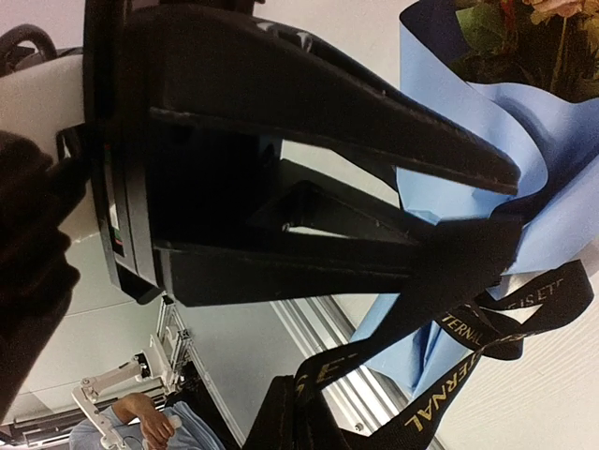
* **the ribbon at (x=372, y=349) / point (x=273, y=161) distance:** 7.6 centimetres.
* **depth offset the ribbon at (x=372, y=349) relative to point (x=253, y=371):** -46.4 centimetres.
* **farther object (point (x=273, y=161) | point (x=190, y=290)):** Point (x=273, y=161).
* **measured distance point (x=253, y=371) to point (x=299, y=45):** 57.7 centimetres.
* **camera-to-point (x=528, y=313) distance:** 20.7 centimetres.
